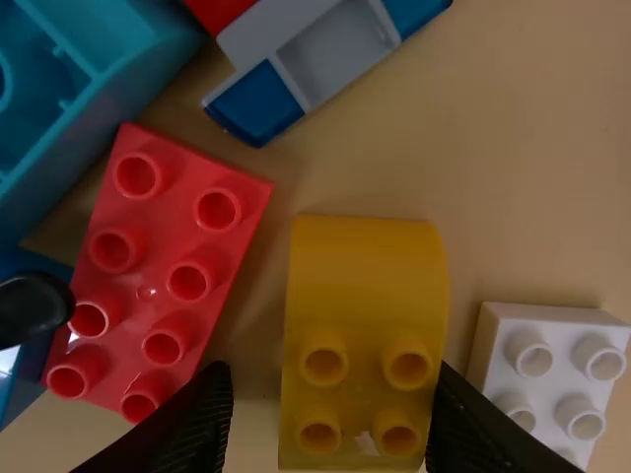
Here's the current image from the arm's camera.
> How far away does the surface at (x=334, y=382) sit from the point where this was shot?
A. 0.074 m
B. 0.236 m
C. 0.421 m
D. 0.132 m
A
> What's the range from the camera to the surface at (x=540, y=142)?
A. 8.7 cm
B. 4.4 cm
A
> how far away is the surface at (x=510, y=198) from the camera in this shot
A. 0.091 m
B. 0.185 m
A
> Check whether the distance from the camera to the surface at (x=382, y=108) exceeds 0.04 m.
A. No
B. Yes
B
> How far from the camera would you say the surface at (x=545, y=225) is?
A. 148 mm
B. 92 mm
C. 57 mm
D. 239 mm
B
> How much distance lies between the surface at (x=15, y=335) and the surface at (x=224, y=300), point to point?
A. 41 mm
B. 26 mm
A
